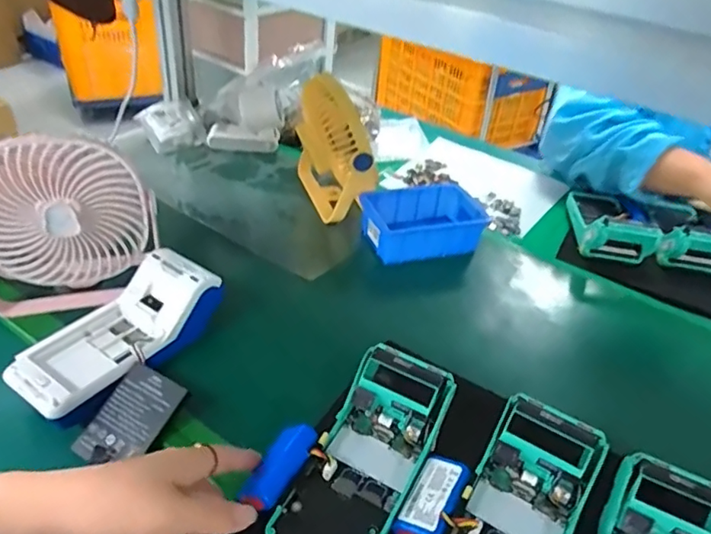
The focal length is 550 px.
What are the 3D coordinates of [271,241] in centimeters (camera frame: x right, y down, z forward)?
(-11.6, -3.5, 75.7)

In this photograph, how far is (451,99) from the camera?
2.301m

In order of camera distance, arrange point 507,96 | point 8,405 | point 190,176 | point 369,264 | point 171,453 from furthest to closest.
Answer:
point 507,96
point 190,176
point 369,264
point 8,405
point 171,453

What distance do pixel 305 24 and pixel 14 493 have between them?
859 millimetres

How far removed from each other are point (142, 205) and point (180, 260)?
6.8cm

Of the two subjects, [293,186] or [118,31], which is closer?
[293,186]

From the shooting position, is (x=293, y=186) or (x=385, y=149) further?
(x=385, y=149)

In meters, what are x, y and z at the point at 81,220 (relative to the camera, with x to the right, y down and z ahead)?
(-0.270, -0.045, 0.539)

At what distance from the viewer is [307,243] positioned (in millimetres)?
767

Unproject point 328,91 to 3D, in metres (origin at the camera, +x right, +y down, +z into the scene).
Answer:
(-0.034, -0.217, 0.676)

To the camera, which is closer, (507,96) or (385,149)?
(385,149)

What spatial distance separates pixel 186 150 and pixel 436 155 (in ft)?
1.376

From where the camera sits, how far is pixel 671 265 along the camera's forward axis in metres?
0.723

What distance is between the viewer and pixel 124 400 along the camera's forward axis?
462 millimetres

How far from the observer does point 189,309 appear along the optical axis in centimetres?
52.0

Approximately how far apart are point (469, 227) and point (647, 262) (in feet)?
0.849

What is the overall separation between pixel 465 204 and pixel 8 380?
1.796 ft

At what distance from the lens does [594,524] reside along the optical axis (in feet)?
1.288

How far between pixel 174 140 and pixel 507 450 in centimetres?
70.1

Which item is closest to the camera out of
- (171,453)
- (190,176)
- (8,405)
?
(171,453)

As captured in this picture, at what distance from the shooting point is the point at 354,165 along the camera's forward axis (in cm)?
69.1

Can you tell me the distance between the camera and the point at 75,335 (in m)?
0.506

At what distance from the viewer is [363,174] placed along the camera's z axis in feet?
2.315
